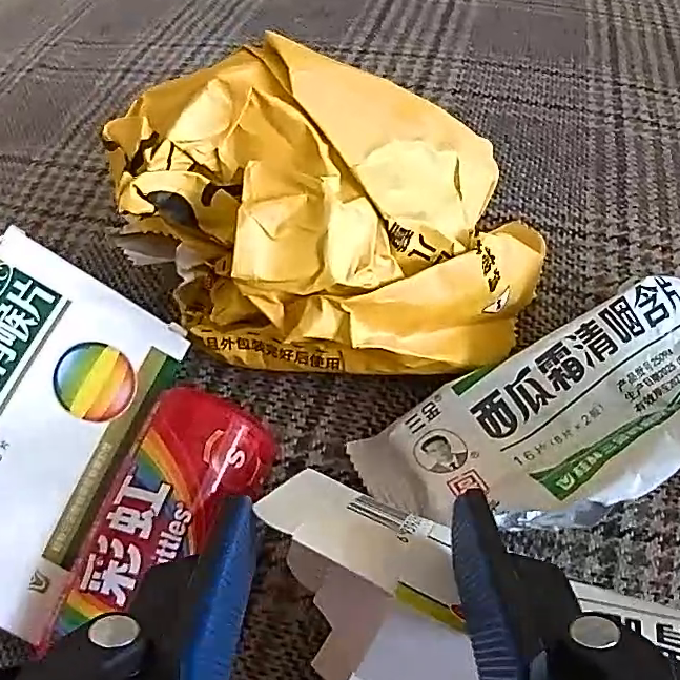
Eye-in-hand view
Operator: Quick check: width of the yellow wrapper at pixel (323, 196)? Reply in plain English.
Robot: Side to side, the width of the yellow wrapper at pixel (323, 196) is about 9.8 centimeters.
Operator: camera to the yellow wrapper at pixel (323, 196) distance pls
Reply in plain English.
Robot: The camera sees the yellow wrapper at pixel (323, 196) at a depth of 14.0 centimeters.
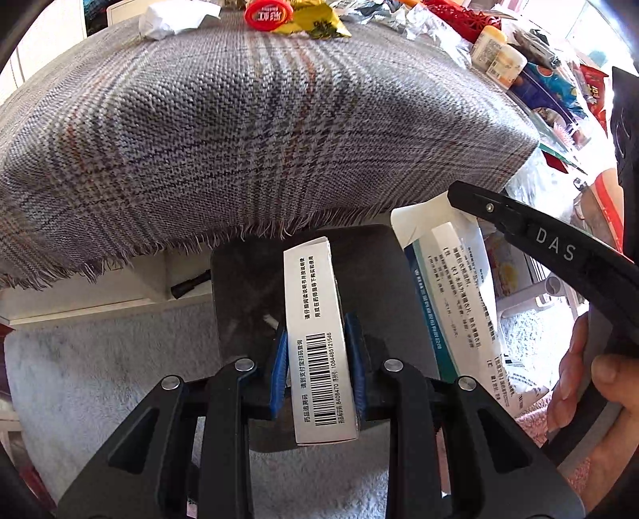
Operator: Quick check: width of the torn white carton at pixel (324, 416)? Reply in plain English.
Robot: Side to side, the width of the torn white carton at pixel (324, 416) is about 2.3 centimeters.
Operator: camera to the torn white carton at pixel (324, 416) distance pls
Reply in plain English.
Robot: The camera sees the torn white carton at pixel (324, 416) at a depth of 7.6 centimeters.
